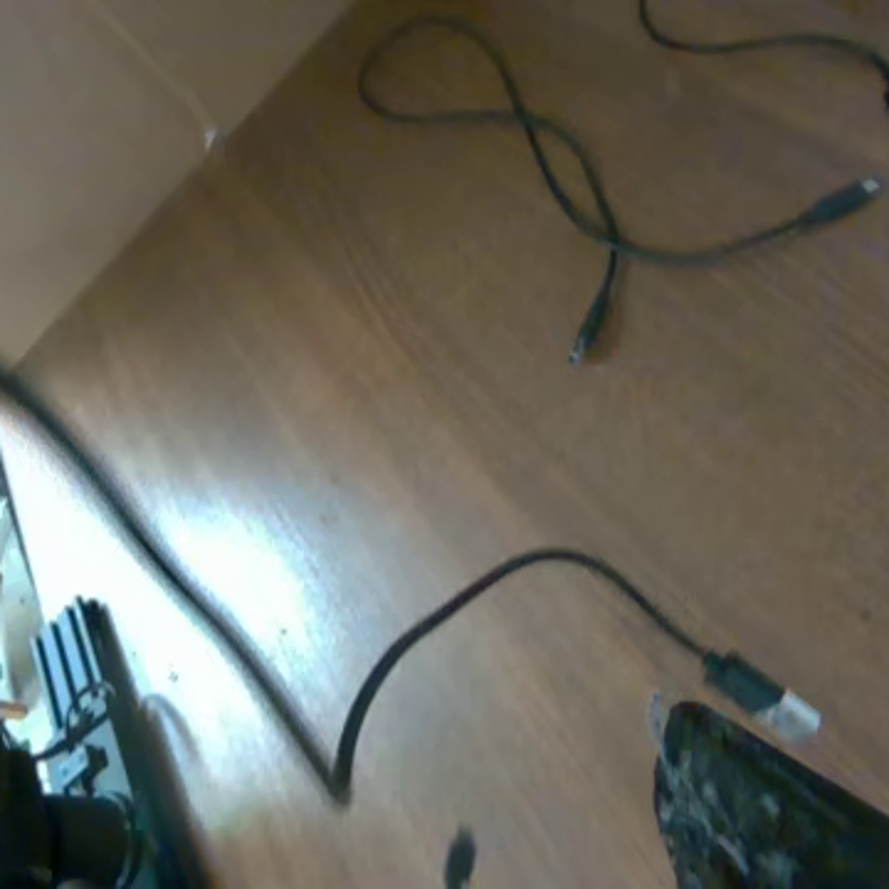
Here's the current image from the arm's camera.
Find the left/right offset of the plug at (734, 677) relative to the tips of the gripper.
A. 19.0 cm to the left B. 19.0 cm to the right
B. 19.0 cm to the right
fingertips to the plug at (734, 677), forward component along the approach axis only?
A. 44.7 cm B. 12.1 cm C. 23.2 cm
C. 23.2 cm
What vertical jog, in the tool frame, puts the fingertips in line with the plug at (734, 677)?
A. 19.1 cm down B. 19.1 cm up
A. 19.1 cm down
